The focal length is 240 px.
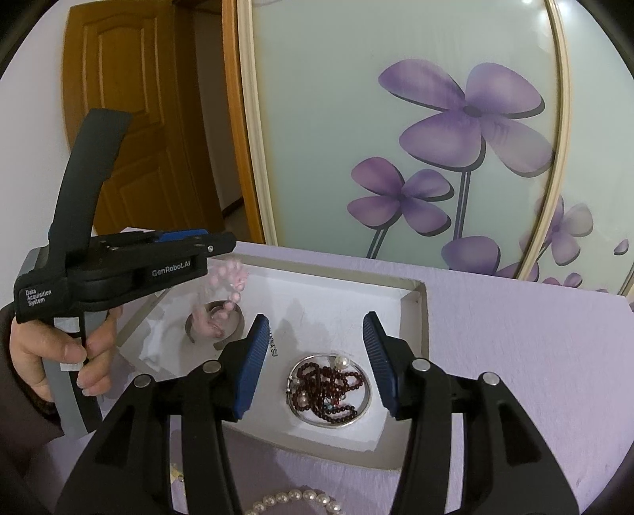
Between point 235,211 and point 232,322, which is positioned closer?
point 232,322

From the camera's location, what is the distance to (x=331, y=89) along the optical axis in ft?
1.545

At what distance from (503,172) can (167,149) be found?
1.675 metres

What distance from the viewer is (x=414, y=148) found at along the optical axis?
498 millimetres

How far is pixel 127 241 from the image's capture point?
0.483ft

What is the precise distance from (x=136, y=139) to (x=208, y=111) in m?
0.759

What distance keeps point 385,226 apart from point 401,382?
0.606m

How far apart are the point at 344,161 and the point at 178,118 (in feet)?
4.494

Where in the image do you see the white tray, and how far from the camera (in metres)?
(416, 317), 0.228 metres

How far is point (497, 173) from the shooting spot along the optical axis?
45.1 cm

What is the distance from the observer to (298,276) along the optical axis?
286 mm

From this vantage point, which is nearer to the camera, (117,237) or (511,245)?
(117,237)

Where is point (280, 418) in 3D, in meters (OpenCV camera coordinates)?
(-0.028, 0.127, 0.161)

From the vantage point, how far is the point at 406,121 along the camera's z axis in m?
0.466

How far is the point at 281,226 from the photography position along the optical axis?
750 millimetres

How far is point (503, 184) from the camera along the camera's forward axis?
45.9 cm

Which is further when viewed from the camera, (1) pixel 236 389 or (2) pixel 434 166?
(2) pixel 434 166

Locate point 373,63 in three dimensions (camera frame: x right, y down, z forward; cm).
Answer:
(12.5, -43.1, 40.5)
